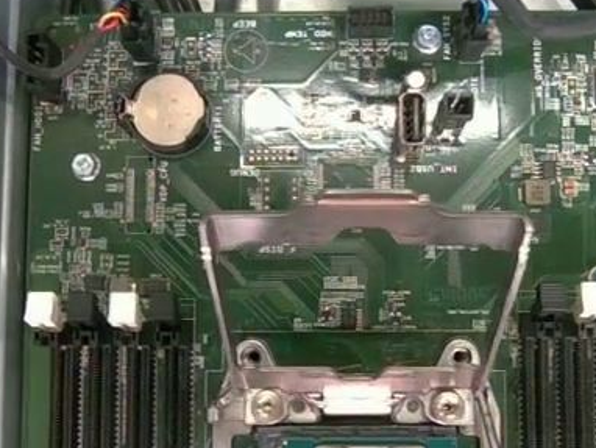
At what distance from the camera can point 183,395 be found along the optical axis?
0.161 m

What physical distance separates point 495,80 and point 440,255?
51 mm

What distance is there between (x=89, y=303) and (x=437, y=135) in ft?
0.331

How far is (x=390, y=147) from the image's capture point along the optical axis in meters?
0.171

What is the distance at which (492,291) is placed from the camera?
0.535ft

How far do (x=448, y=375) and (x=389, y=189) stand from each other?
0.052m

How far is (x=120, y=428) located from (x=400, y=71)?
123mm

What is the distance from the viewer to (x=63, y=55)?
0.592 feet

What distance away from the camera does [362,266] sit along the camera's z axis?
16.6 centimetres

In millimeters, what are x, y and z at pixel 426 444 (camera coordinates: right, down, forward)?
(33, 56, 152)

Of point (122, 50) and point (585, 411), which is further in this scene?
point (122, 50)

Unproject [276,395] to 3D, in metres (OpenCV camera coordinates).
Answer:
(-0.005, 0.044, 0.157)

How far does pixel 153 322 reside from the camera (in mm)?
158

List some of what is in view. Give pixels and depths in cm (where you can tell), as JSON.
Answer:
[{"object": "cpu cover", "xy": [362, 219]}, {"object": "coin battery", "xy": [170, 110], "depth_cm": 17.0}]

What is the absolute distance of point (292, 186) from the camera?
171 millimetres

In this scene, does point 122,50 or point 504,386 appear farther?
point 122,50

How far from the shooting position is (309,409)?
156 mm
